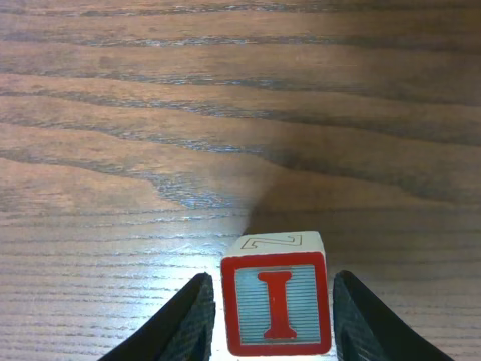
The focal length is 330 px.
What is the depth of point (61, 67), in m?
0.128
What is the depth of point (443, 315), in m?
0.115
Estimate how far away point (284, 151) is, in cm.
12.0
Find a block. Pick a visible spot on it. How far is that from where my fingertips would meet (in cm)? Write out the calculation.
Where the fingertips would meet: at (268, 298), depth ≈ 9.5 cm
Block: at (274, 262), depth ≈ 8.9 cm
Ahead = object depth - fingertip depth = 8.9 - 9.5 = -0.6 cm
Right of the fingertips ≈ 0.1 cm
Down from the fingertips ≈ -1.2 cm
Straight-line distance = √(ahead² + right² + down²) = √((-0.6)² + 0.1² + (-1.2)²) = 1.3 cm
